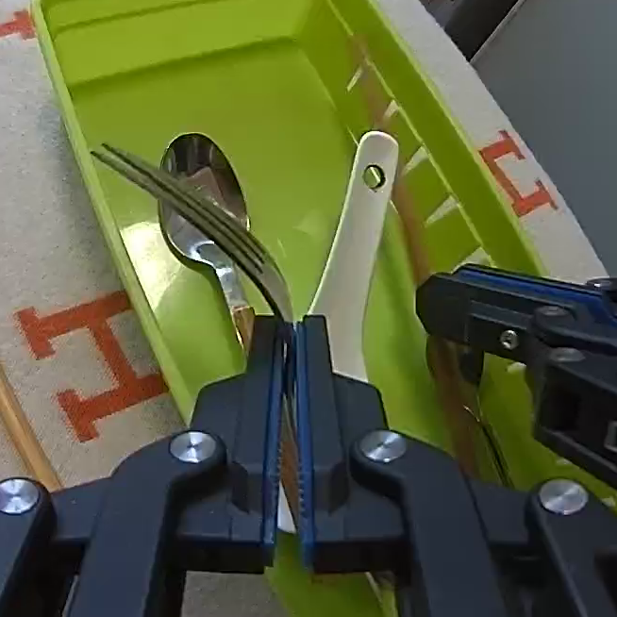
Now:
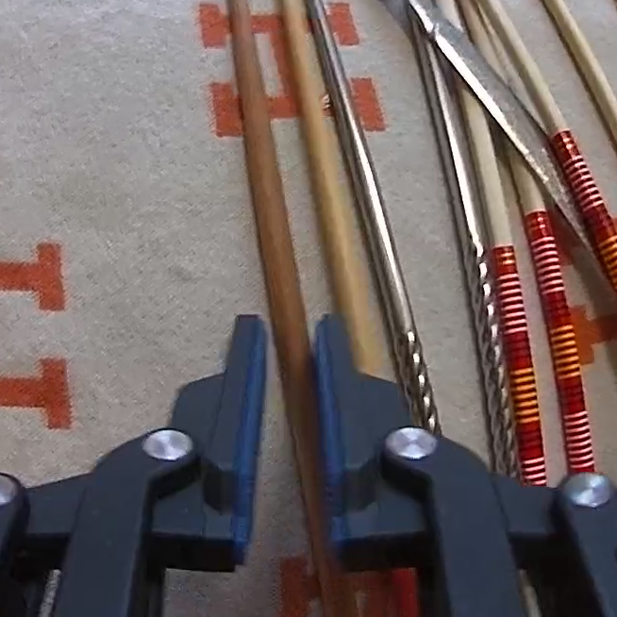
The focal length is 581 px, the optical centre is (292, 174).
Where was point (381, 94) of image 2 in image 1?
out of view
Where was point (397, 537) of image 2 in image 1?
on the gripper
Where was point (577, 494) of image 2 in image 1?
on the gripper
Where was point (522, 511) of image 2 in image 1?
on the gripper
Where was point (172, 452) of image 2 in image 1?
on the gripper
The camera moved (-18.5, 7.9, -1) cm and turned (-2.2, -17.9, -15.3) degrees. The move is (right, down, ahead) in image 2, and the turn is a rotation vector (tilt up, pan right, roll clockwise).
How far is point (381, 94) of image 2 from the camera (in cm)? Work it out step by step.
Match in image 1: out of view, so can't triangulate
Estimated depth ≈ 16.1 cm
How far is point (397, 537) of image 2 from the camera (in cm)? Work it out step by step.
Match in image 1: it moves with the camera, so can't triangulate
Estimated depth ≈ 6.4 cm
